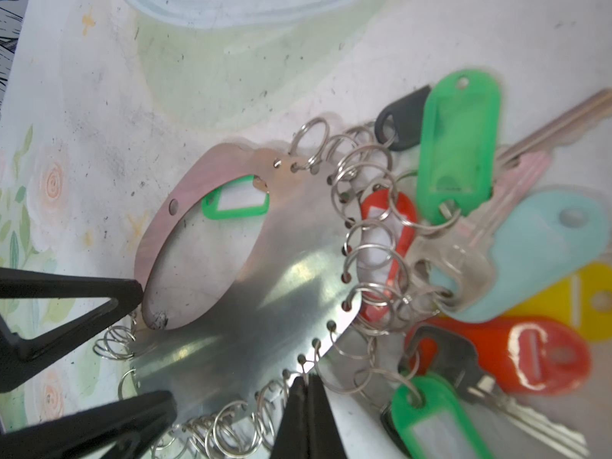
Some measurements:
**Please identify which of the spot at (140,173) and the spot at (370,180) is nearest the camera.
Options: the spot at (140,173) | the spot at (370,180)**
the spot at (370,180)

**Please report the distance between the lens and the spot at (459,118).
Options: 9.0 cm | 5.5 cm | 24.6 cm | 14.9 cm**
9.0 cm

**depth of the spot at (211,108)
Options: 15.0 cm | 10.7 cm**
15.0 cm

**Determine whether the spot at (358,88) is positioned at a distance of less than 19 cm from the camera.
Options: No | Yes**
Yes

**distance from camera to the spot at (228,412)?
Options: 12.3 cm | 20.0 cm**
12.3 cm

**For the log: distance between the spot at (358,88) and the spot at (140,173)?
Options: 32.7 cm | 6.9 cm | 15.0 cm | 71.1 cm**
15.0 cm

**Estimate, in the real 3D scene, the distance from the spot at (459,118) to the spot at (370,180).
Options: 6.6 cm | 3.5 cm | 12.4 cm**
3.5 cm

**What's the distance from my viewpoint to the spot at (484,82)?
Options: 2.6 cm | 8.9 cm | 4.8 cm | 16.5 cm**
8.9 cm

